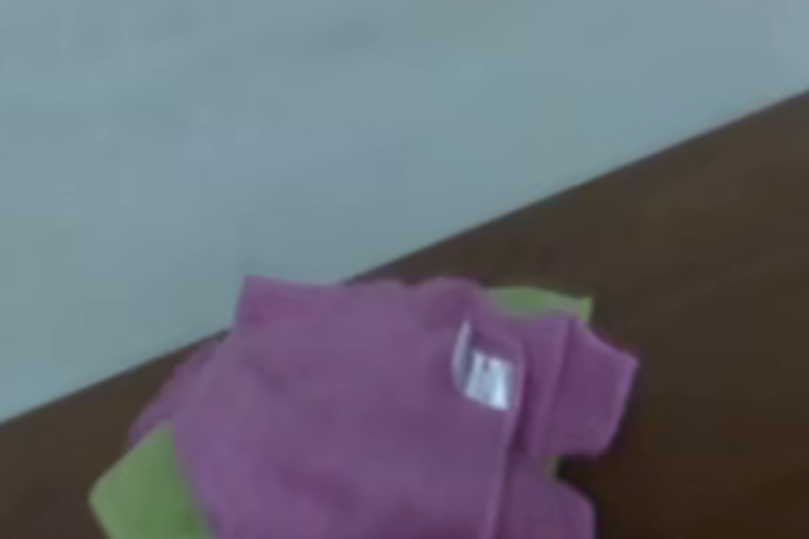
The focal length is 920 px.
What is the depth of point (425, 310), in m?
0.415
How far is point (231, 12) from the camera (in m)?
0.455
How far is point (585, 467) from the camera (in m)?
0.382
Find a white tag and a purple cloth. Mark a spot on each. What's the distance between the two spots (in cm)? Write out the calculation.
White tag: at (481, 369), depth ≈ 37.8 cm
Purple cloth: at (400, 529), depth ≈ 32.4 cm
Difference across the image ≈ 6.6 cm
Depth difference = 37.8 - 32.4 = 5.4 cm
Straight-line distance = √(difference across the image² + depth difference²) = √(6.6² + 5.4²) = 8.5 cm
